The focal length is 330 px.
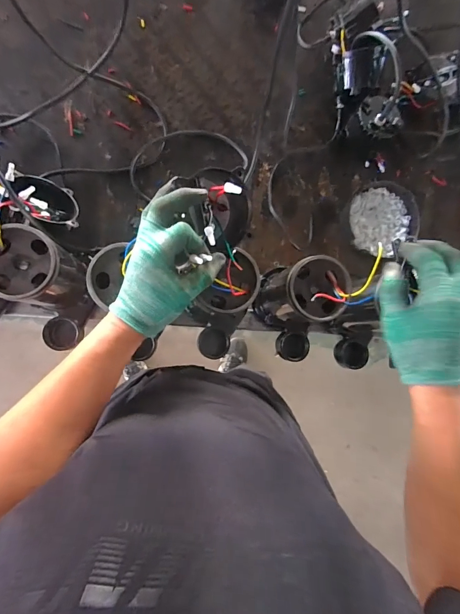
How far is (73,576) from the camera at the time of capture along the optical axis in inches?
7.21

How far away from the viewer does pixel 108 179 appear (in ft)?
1.938

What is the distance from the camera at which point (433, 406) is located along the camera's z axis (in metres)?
0.331

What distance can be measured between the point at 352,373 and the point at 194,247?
1.294m

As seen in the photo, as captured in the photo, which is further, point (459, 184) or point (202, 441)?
point (459, 184)

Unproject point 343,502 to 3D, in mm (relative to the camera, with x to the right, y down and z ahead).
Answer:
(491, 845, 1451)

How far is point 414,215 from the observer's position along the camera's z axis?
632mm

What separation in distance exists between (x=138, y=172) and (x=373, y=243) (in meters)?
0.456

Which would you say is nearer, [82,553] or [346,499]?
[82,553]

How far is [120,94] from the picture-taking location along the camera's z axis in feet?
1.935

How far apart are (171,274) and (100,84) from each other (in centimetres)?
45.6

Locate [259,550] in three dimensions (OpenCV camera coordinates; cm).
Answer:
(1.9, 15.3, 21.1)

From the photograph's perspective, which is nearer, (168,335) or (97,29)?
(97,29)

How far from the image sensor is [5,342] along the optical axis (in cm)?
126.5

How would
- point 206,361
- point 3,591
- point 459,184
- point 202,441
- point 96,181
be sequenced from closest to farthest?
point 3,591 < point 202,441 < point 96,181 < point 459,184 < point 206,361

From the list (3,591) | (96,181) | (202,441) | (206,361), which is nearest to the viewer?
(3,591)

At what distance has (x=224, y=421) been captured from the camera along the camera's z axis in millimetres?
352

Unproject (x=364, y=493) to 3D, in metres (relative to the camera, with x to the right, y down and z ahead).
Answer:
(0.569, 0.791, 1.422)

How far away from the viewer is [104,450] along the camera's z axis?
0.286 metres

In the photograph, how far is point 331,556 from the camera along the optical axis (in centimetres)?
21.0

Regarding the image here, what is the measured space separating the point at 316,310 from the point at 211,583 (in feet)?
1.133

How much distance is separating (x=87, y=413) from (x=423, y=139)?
0.751 meters

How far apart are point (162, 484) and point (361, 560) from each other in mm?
145
